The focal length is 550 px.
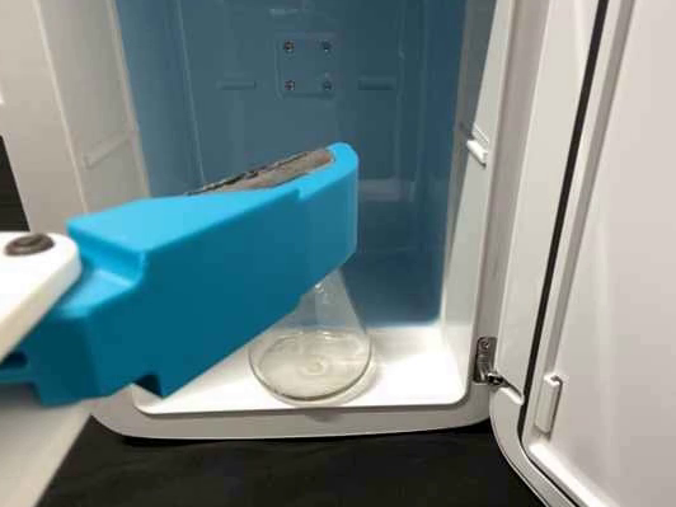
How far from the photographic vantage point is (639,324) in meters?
0.235

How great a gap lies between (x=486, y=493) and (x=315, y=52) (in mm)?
346

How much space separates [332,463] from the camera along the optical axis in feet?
1.155

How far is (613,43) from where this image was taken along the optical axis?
21.6 centimetres

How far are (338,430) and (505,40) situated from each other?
0.254 m

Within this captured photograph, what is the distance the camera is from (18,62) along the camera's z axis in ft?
0.859

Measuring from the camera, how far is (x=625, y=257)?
23.5cm

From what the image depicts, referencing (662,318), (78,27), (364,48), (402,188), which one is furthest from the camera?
(402,188)

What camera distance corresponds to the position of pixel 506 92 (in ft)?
0.876

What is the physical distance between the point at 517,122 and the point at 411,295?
0.221 meters

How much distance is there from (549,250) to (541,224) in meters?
0.014

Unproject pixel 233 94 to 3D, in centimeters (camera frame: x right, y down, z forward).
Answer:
(-8.6, -13.1, 46.3)

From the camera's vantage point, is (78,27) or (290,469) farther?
(290,469)

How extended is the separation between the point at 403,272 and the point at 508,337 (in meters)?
0.194

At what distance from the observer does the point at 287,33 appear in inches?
17.49

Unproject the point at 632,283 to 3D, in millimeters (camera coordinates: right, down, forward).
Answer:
(126, 13, 234)

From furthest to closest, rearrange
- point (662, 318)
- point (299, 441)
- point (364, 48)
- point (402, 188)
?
point (402, 188)
point (364, 48)
point (299, 441)
point (662, 318)

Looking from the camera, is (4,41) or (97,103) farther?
(97,103)

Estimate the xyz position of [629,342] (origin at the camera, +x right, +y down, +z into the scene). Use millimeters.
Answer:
(129, 39, 241)

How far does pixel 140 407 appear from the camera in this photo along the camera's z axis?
0.356 m

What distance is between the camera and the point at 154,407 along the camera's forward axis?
1.178 feet

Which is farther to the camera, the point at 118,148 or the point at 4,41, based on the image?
the point at 118,148

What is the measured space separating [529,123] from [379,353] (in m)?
0.201
